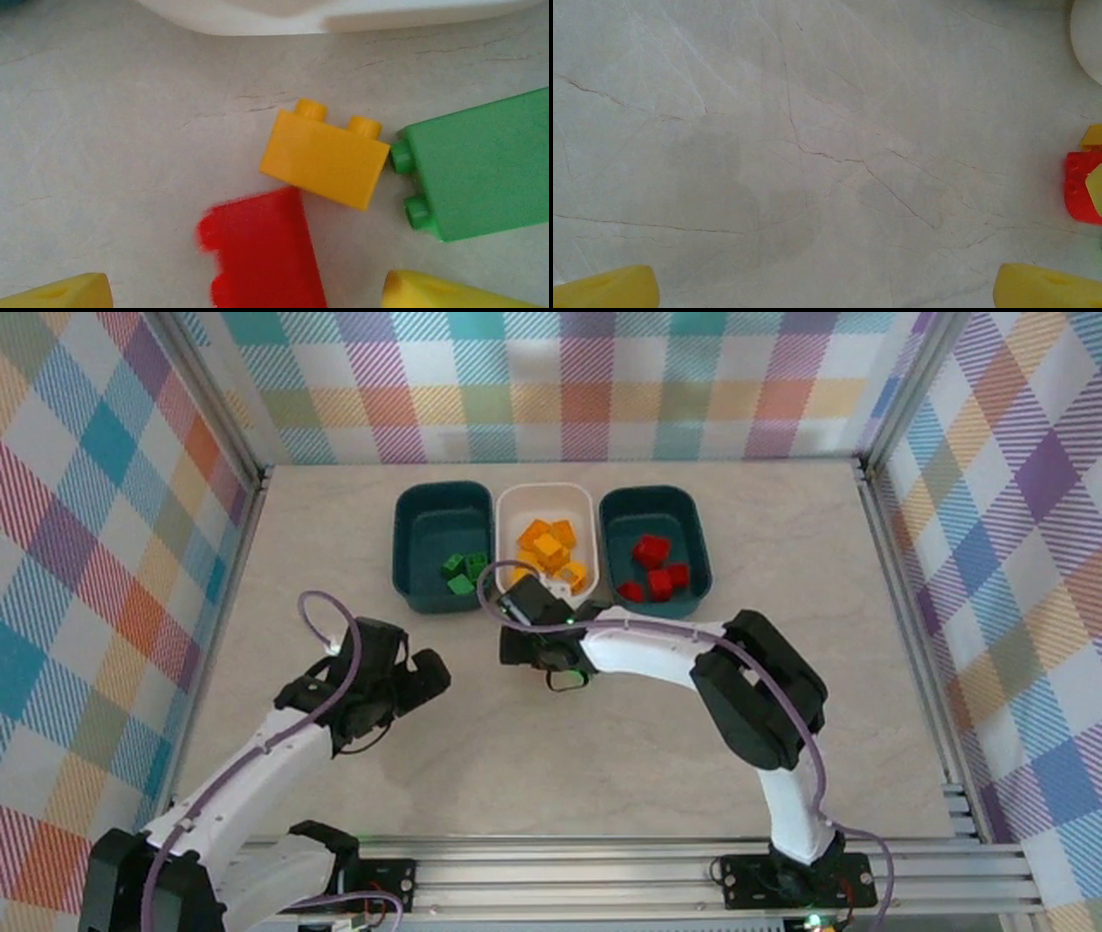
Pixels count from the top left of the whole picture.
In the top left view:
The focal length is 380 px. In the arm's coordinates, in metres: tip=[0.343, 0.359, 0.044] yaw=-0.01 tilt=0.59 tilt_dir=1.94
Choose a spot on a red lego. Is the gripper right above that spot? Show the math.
Red lego: at (268, 282)
Spot straight below the gripper: (250, 286)
Gap right in the image ≈ 0.004 m
Gap up in the image ≈ 0.001 m
Image right, in the arm's axes = (cos(yaw), sin(yaw)) = (cos(-0.01), sin(-0.01)) = (1.000, -0.010)
Image up, in the arm's axes = (-sin(yaw), cos(yaw)) = (0.010, 1.000)
Move = gap right × image right + gap up × image up = 0.004 × (1.000, -0.010) + 0.001 × (0.010, 1.000) = (0.004, 0.001) m
Goal = tip + move = (0.343, 0.359) + (0.004, 0.001) = (0.347, 0.360) m
Distance to move = √(0.004² + 0.001²) = 0.004 m
Lined up (within 0.02 m)? 0.004 < 0.02, so yes
